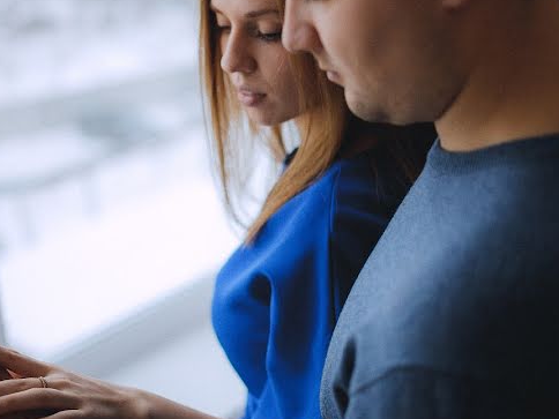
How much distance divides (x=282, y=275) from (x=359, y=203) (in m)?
0.12

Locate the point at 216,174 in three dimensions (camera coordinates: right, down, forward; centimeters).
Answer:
(-10, -6, 128)

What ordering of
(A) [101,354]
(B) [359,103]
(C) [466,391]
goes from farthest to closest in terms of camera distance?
(A) [101,354] > (B) [359,103] > (C) [466,391]

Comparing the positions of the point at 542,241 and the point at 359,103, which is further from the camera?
the point at 359,103

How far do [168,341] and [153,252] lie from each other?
22 cm

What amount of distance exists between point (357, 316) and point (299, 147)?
0.38 m

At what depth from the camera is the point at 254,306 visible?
3.15 ft

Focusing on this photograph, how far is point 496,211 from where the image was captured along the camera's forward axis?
581 mm

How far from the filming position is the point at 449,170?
0.67 metres

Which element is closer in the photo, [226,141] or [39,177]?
[226,141]

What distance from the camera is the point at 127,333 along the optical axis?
5.02 ft

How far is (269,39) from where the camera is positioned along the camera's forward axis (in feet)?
3.20

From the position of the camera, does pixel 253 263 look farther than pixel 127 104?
No

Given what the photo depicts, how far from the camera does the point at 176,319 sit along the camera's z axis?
5.37ft

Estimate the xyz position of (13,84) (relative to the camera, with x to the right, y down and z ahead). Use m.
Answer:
(-0.48, -0.23, 1.42)

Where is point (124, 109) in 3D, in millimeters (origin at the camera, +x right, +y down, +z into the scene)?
(-328, -213, 1651)

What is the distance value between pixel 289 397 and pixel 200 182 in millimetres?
982

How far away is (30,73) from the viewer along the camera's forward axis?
56.6 inches

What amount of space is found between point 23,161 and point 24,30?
0.24m

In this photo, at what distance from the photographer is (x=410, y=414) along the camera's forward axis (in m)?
0.55

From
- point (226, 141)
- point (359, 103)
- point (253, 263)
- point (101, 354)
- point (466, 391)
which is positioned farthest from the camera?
point (101, 354)

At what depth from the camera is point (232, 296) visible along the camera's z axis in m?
0.97

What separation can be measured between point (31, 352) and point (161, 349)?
28 cm
